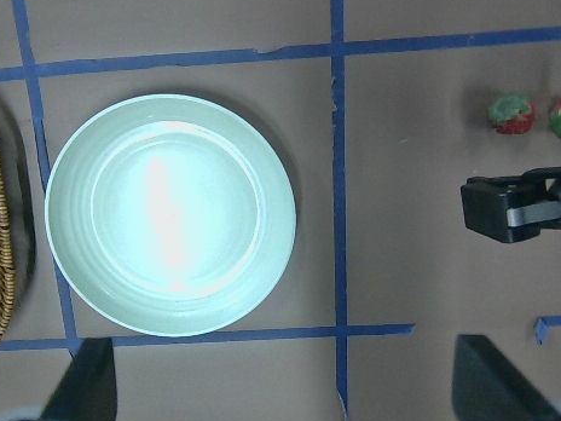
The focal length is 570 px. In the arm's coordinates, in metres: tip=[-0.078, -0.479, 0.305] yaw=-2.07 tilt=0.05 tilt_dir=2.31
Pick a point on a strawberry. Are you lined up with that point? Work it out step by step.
Strawberry: at (512, 111)
Going straight down, the gripper lands at: (271, 170)
Error right in the image ≈ 0.177 m
Error up in the image ≈ 0.042 m
Image right, in the arm's axes = (cos(yaw), sin(yaw)) = (cos(-2.07), sin(-2.07)) = (-0.479, -0.878)
Image up, in the arm's axes = (-sin(yaw), cos(yaw)) = (0.878, -0.479)
Move = error right × image right + error up × image up = 0.177 × (-0.479, -0.878) + 0.042 × (0.878, -0.479) = (-0.048, -0.176) m
Target = tip + move = (-0.078, -0.479) + (-0.048, -0.176) = (-0.126, -0.655) m
Length of the move = √((-0.048)² + (-0.176)²) = 0.182 m
Lined up (within 0.02 m)? 0.182 ≥ 0.02, so no
